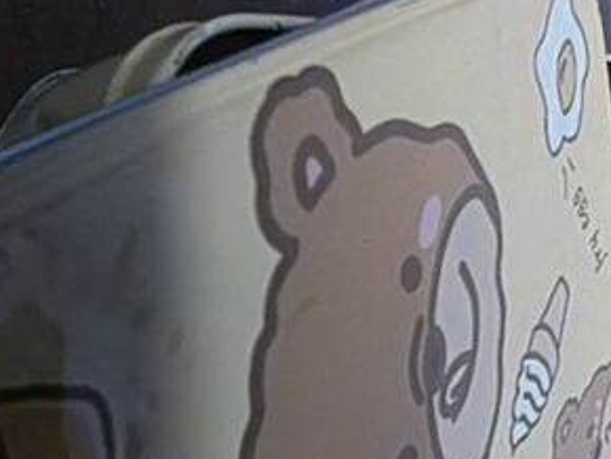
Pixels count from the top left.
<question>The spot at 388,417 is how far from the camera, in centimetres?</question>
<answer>10 centimetres</answer>
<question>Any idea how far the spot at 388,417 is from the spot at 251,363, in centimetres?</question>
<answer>3 centimetres</answer>
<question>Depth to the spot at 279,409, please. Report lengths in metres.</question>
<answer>0.09 metres</answer>
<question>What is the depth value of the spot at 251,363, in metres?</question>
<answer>0.08 metres</answer>
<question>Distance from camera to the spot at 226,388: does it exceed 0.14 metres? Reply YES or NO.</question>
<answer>NO</answer>
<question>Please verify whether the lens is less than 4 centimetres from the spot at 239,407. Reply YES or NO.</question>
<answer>NO</answer>
